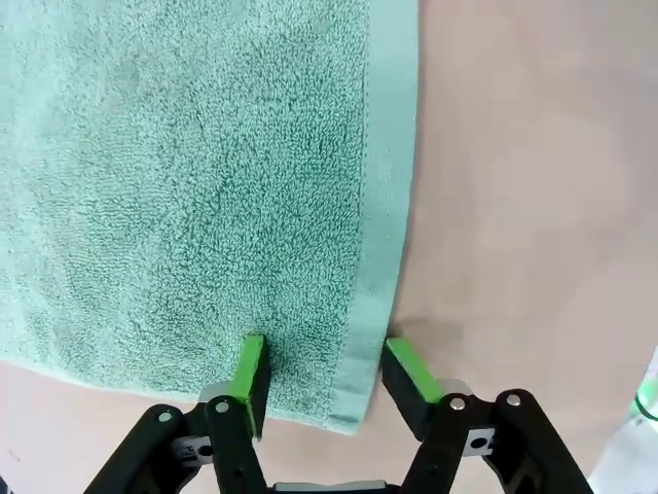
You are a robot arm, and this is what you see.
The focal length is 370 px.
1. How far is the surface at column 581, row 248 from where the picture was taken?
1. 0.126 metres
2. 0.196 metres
1
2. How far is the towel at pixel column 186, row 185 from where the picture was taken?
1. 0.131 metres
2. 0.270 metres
1
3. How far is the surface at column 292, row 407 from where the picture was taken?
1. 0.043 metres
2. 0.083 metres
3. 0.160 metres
3
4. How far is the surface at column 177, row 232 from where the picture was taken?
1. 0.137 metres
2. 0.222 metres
1
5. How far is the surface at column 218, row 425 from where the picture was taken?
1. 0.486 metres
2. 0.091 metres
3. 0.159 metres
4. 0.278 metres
2
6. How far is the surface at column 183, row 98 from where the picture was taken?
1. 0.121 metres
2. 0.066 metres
1
